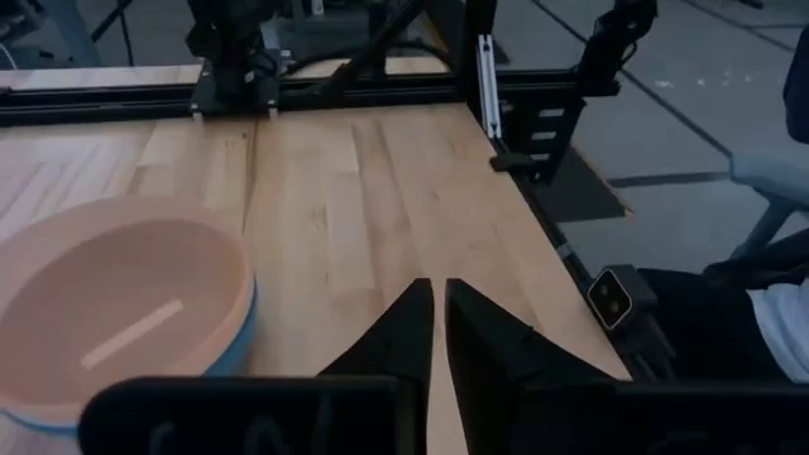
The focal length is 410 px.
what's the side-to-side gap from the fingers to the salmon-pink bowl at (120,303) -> Left by 24.6cm.
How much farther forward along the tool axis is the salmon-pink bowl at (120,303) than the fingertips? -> 19.5cm.
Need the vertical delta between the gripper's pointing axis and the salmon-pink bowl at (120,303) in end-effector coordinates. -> Down by 11.4cm.
